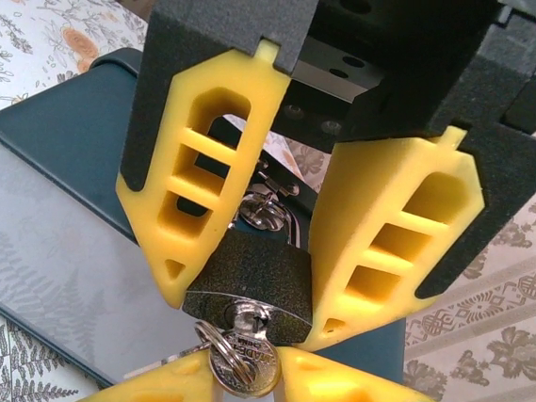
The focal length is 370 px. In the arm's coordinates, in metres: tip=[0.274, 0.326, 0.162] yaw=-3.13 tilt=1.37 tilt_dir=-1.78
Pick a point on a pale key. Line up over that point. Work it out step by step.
Pale key: at (254, 361)
Going straight down, the gripper lands at: (247, 365)
Gap right in the picture: about -0.009 m
Gap up in the picture: about -0.007 m
Picture right, in the arm's axes = (cos(yaw), sin(yaw)) = (cos(-3.13), sin(-3.13)) = (-1.000, -0.012)
Picture up, in the arm's axes = (-sin(yaw), cos(yaw)) = (0.012, -1.000)
Move = gap right * picture right + gap up * picture up = -0.009 * (-1.000, -0.012) + (-0.007) * (0.012, -1.000) = (0.009, 0.007) m
New position = tip + move = (0.274, 0.326) + (0.009, 0.007) = (0.283, 0.333) m
Length of the move = sqrt(0.009^2 + 0.007^2) = 0.011 m
Lined up before the move (within 0.02 m)? 0.011 < 0.02, so yes
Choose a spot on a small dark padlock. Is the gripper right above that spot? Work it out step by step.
Small dark padlock: at (254, 277)
Going straight down, the gripper lands at: (247, 365)
Gap right in the picture: about -0.013 m
Gap up in the picture: about 0.012 m
Picture right, in the arm's axes = (cos(yaw), sin(yaw)) = (cos(-3.13), sin(-3.13)) = (-1.000, -0.012)
Picture up, in the arm's axes = (-sin(yaw), cos(yaw)) = (0.012, -1.000)
Move = gap right * picture right + gap up * picture up = -0.013 * (-1.000, -0.012) + 0.012 * (0.012, -1.000) = (0.013, -0.012) m
New position = tip + move = (0.274, 0.326) + (0.013, -0.012) = (0.287, 0.314) m
Length of the move = sqrt(0.013^2 + (-0.012)^2) = 0.018 m
Lined up (within 0.02 m)? 0.018 < 0.02, so yes
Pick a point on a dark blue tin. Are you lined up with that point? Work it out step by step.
Dark blue tin: at (53, 217)
Going straight down, the gripper lands at: (247, 365)
Gap right in the picture: about -0.051 m
Gap up in the picture: about 0.048 m
Picture right, in the arm's axes = (cos(yaw), sin(yaw)) = (cos(-3.13), sin(-3.13)) = (-1.000, -0.012)
Picture up, in the arm's axes = (-sin(yaw), cos(yaw)) = (0.012, -1.000)
Move = gap right * picture right + gap up * picture up = -0.051 * (-1.000, -0.012) + 0.048 * (0.012, -1.000) = (0.052, -0.047) m
New position = tip + move = (0.274, 0.326) + (0.052, -0.047) = (0.326, 0.279) m
Length of the move = sqrt(0.052^2 + (-0.047)^2) = 0.070 m
Lined up (within 0.02 m)? 0.070 >= 0.02, so no
